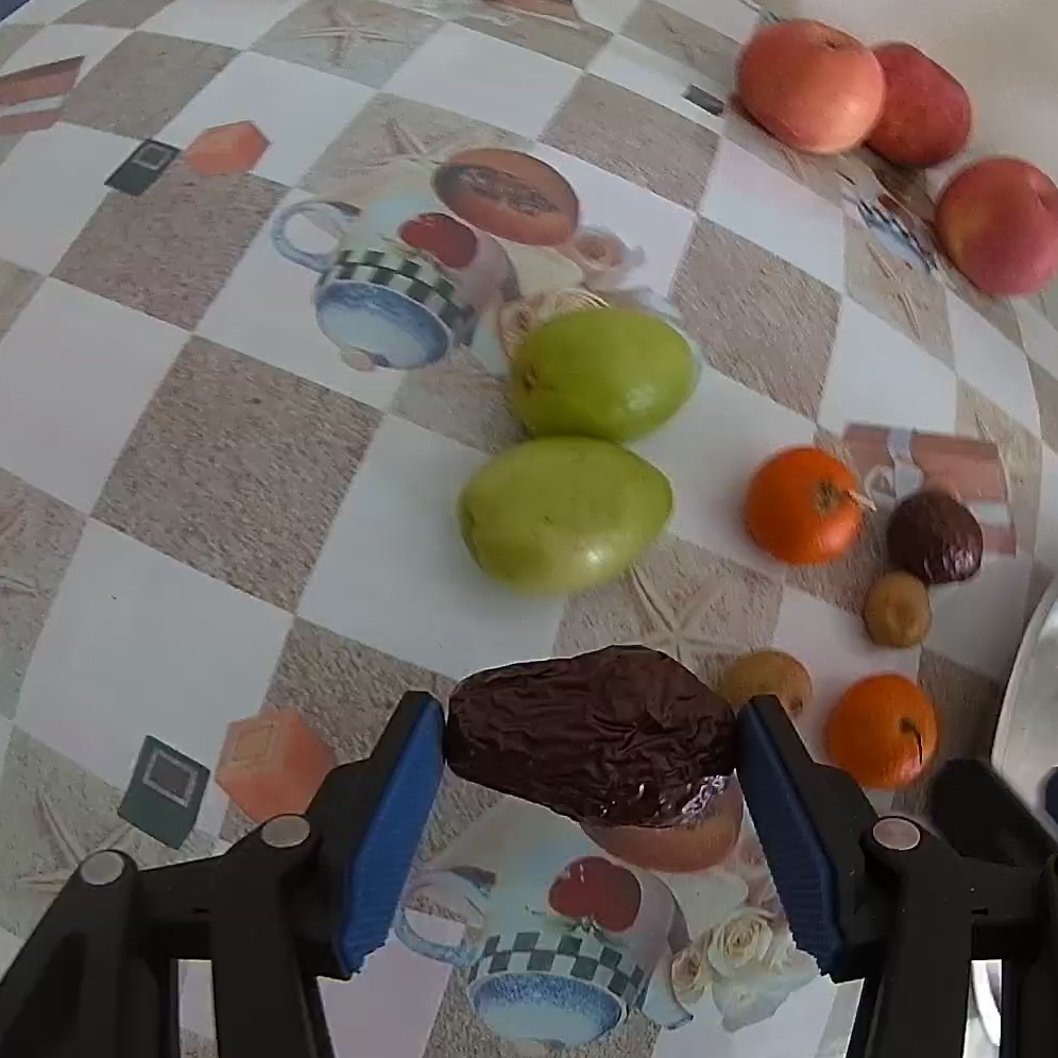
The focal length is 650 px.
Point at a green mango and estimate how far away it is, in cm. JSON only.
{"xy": [557, 511], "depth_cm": 14.2}
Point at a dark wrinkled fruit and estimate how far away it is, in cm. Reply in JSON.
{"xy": [934, 540], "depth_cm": 19.0}
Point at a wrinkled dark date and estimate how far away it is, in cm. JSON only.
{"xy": [615, 737], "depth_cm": 10.7}
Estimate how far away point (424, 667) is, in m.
0.155
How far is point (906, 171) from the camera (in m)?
0.296
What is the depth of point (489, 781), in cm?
11.1
